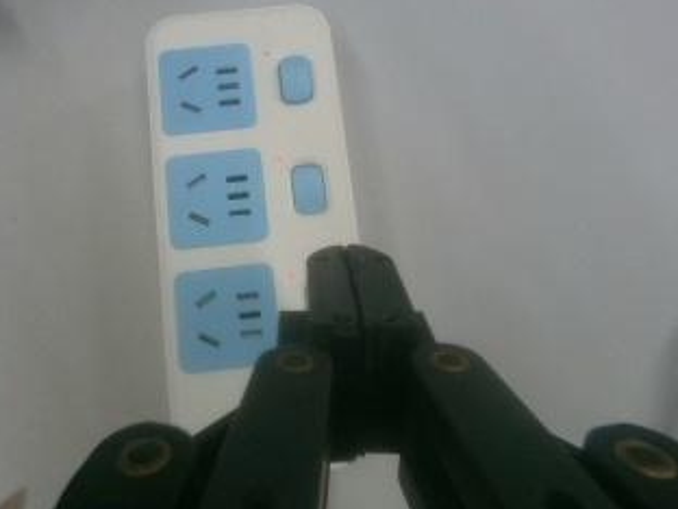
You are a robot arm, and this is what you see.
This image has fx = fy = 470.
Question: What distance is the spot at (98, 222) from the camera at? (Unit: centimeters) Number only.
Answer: 18.8

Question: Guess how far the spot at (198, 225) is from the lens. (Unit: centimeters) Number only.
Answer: 16.3

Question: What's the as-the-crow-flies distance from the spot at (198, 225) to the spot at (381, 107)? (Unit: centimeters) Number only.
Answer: 9.8

